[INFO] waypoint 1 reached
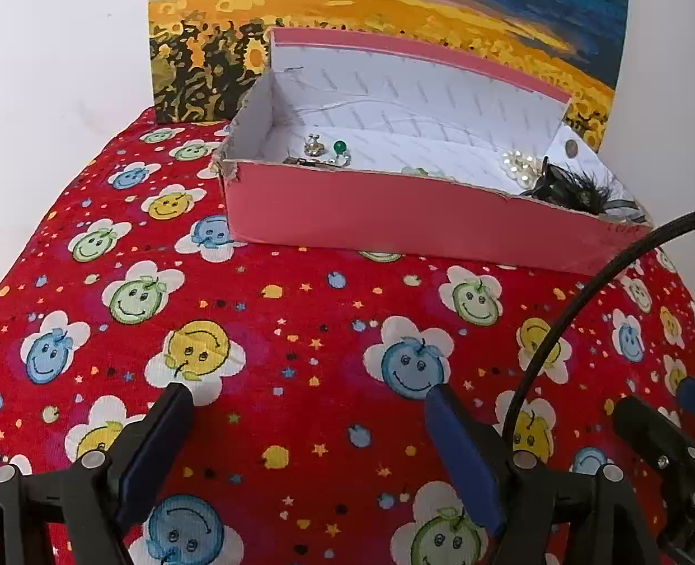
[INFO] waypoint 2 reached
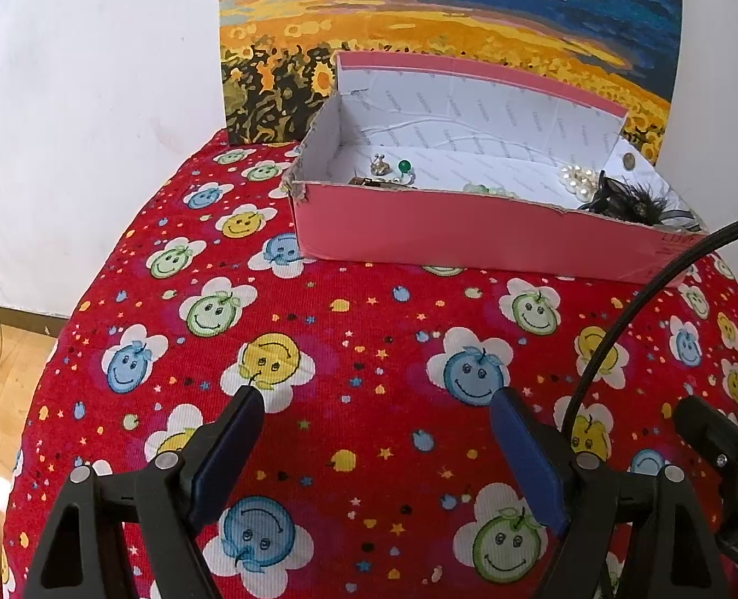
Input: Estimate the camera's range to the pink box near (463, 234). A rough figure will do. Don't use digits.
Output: One hundred sixty-two millimetres
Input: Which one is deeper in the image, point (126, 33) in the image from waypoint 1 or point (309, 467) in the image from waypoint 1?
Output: Point (126, 33) in the image from waypoint 1
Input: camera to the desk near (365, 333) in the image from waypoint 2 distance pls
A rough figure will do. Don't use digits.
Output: One hundred fifty-four millimetres
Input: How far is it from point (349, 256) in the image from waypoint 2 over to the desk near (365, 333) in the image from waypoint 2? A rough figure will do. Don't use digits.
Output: Forty-eight millimetres
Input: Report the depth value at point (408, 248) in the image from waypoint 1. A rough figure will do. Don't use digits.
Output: One hundred eighty-one millimetres
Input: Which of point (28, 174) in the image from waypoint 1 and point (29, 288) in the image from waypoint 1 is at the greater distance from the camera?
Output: Point (28, 174) in the image from waypoint 1
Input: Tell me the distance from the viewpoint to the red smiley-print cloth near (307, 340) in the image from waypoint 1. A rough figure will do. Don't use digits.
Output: One hundred forty-one millimetres
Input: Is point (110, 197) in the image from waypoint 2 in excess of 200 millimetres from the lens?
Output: Yep
